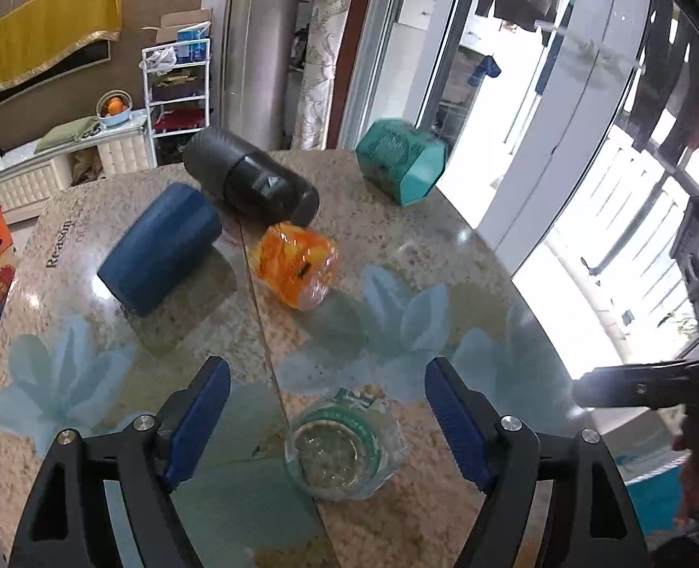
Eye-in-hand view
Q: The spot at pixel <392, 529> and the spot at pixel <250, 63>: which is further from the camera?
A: the spot at pixel <250, 63>
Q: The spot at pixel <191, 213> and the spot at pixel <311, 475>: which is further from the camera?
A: the spot at pixel <191, 213>
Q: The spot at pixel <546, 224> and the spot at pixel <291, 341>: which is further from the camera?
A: the spot at pixel <546, 224>
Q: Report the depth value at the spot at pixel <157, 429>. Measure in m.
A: 0.066 m
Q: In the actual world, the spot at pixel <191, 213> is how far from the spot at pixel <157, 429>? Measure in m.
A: 0.216 m
